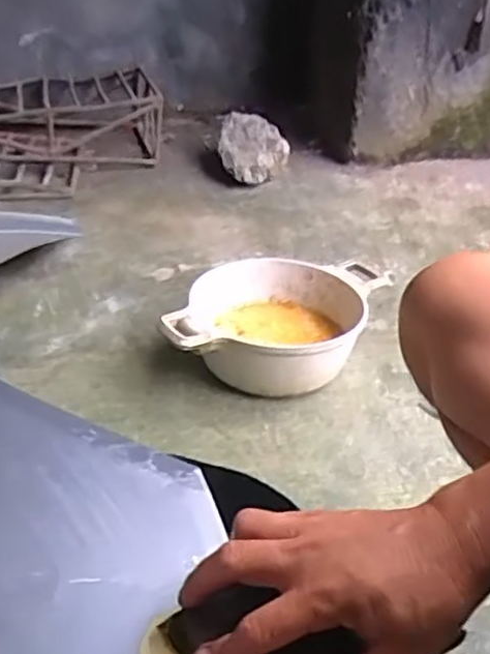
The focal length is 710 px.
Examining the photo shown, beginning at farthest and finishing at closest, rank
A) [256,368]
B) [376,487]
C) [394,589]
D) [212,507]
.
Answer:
[256,368] → [376,487] → [212,507] → [394,589]

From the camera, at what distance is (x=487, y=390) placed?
1.832 ft

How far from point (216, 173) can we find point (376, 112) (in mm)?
387

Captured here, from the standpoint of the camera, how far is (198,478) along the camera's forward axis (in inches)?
20.77

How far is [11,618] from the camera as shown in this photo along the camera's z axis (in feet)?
1.371

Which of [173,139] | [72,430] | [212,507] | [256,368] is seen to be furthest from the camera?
[173,139]

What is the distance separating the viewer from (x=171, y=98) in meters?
2.007

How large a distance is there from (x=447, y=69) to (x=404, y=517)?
152.9 cm

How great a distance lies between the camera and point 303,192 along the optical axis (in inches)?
65.36

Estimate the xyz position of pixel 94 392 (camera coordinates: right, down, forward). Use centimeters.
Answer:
(-21.9, 9.6, 100.7)

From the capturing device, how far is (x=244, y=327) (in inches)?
43.42

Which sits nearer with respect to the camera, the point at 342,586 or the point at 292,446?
the point at 342,586

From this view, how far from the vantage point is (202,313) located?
1.105 metres

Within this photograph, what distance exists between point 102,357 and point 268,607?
2.513 ft

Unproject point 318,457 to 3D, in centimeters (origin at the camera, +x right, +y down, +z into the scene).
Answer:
(9.3, 17.2, 93.3)

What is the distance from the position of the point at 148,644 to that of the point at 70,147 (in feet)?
4.969

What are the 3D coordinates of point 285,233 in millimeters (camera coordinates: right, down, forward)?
(77, -188, 1497)

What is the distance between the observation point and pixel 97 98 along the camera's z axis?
189.7 centimetres

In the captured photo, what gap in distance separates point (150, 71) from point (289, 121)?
0.394 m

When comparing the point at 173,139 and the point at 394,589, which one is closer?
the point at 394,589

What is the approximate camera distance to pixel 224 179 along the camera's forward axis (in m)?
1.699

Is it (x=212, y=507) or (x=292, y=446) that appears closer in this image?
(x=212, y=507)

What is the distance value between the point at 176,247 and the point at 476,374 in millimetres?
930
